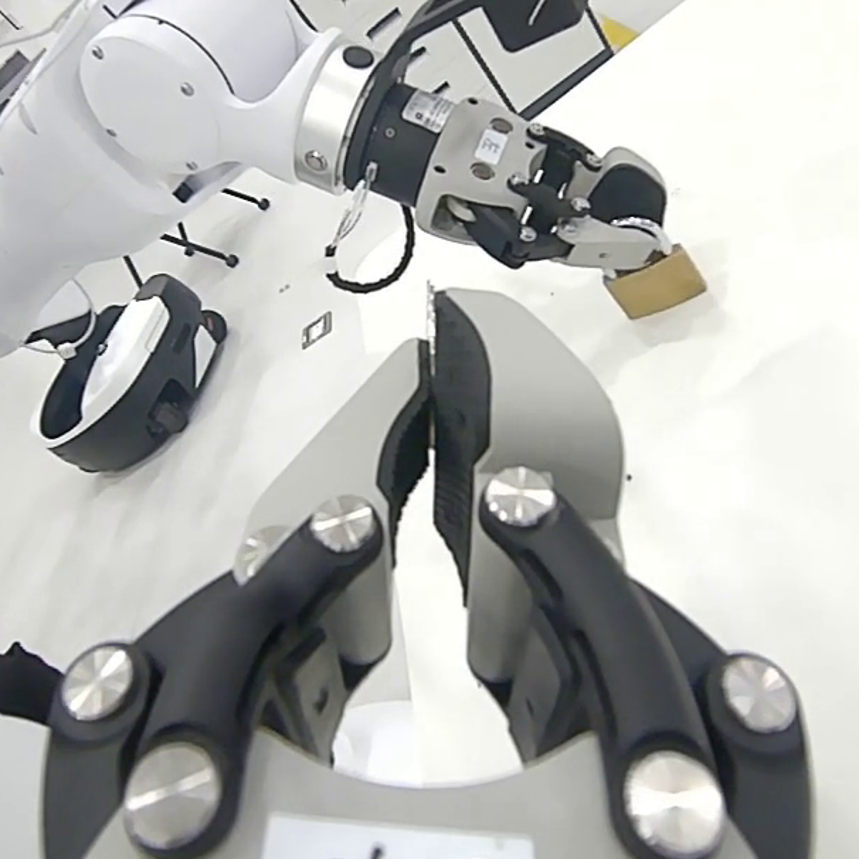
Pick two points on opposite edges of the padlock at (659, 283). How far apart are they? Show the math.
True size ≈ 4.3 cm
Opposite edges: (619, 304), (696, 266)
Size in the image = √((696 - 619)² + (304 - 266)²) = 86 px
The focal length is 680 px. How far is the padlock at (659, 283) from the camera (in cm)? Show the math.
Distance from the camera = focal length × true size / size in the image = 680 × 4.3 / 86 = 34.0 cm
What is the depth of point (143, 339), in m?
2.507
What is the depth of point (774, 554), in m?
0.246
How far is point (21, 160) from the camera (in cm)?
35.6
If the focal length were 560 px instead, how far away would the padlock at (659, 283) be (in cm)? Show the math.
Distance from the camera = focal length × true size / size in the image = 560 × 4.3 / 86 = 28.0 cm
